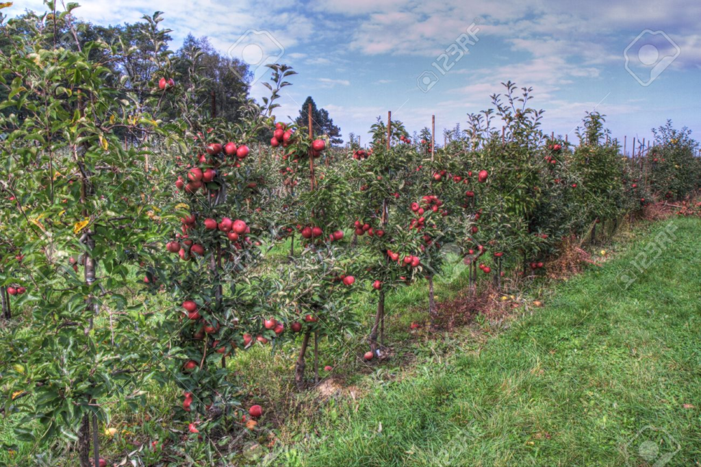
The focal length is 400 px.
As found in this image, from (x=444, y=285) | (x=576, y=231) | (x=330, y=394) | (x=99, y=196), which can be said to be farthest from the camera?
(x=576, y=231)

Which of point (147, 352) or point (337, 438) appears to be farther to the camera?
point (337, 438)

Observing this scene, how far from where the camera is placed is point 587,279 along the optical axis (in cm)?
600

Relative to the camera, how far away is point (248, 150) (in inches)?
110

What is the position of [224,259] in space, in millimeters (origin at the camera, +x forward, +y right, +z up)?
(3217, -1008, -206)

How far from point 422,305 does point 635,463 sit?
3154 mm

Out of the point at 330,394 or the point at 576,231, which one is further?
the point at 576,231

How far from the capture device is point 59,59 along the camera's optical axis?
6.37ft

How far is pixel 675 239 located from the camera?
8.37 meters

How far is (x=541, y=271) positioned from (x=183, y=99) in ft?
19.9

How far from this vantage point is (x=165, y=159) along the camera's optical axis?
9.05 feet

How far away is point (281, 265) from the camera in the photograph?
3.10m

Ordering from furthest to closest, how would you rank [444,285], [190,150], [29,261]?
[444,285] > [190,150] > [29,261]

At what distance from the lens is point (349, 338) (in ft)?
14.3

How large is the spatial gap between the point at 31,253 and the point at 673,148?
58.1 feet

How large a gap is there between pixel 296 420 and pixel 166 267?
1.55 meters

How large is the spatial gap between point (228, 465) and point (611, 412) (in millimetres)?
2784

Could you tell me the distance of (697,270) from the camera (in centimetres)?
602

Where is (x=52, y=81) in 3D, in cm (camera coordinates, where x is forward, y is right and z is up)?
(194, -144, 73)

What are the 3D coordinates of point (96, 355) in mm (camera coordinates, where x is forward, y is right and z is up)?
(2016, -1276, -611)

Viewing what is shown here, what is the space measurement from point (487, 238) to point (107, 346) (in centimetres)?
465

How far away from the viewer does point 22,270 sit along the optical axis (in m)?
1.77

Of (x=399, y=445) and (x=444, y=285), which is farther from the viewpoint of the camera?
(x=444, y=285)
